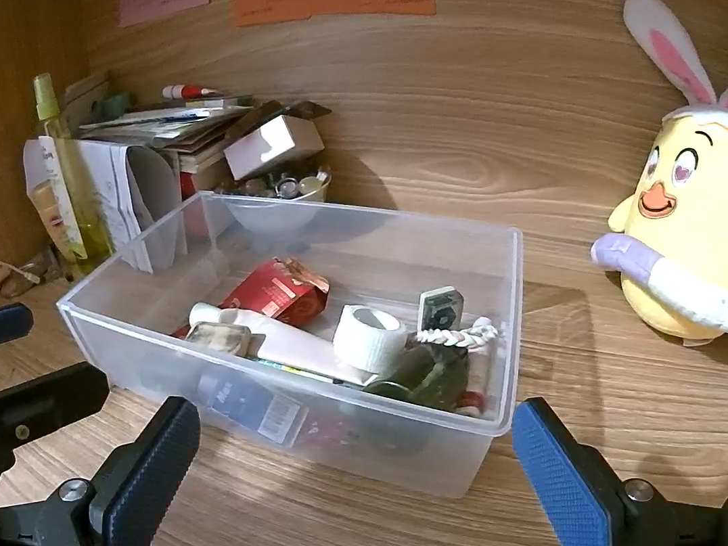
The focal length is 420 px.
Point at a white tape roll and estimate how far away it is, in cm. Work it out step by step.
Position in the image: (369, 338)
Edge pixels: (337, 327), (401, 351)
Size in pixels = √((401 - 337)² + (351 - 327)²) = 68 px
Physical size ≈ 3.8 cm
Depth = focal length · physical size / size in pixels = 420 · 3.8 / 68 = 23.5 cm
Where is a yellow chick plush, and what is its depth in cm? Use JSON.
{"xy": [693, 243], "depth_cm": 20.1}
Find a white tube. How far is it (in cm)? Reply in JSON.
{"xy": [287, 344], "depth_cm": 25.1}
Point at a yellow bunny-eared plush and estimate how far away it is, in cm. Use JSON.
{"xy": [708, 203], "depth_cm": 19.0}
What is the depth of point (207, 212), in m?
0.336
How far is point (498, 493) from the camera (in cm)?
19.0
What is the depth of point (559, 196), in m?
0.362
